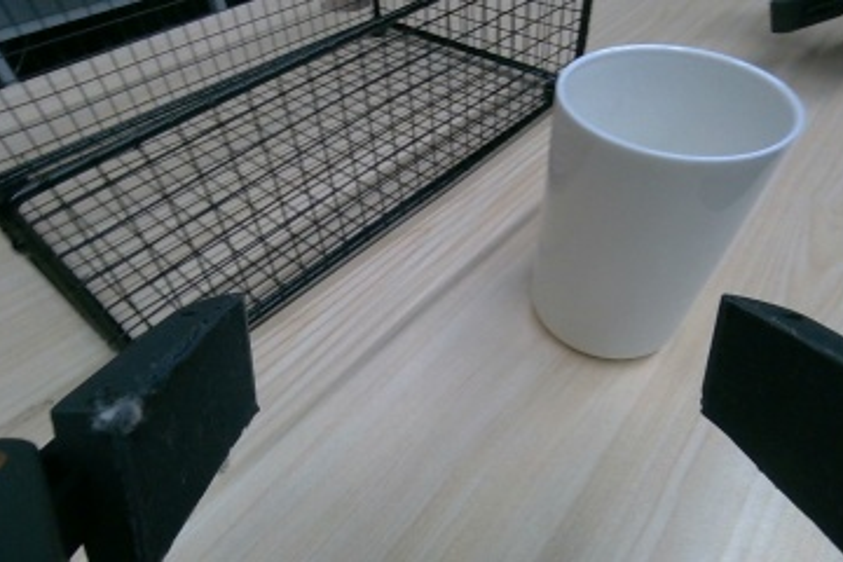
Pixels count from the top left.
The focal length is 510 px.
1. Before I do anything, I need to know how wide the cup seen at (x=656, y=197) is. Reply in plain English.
That'd be about 2.6 inches.
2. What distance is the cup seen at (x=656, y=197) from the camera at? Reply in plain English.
5.6 inches from the camera.
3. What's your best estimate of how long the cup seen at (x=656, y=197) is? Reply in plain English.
Roughly 4.5 inches at its longest.
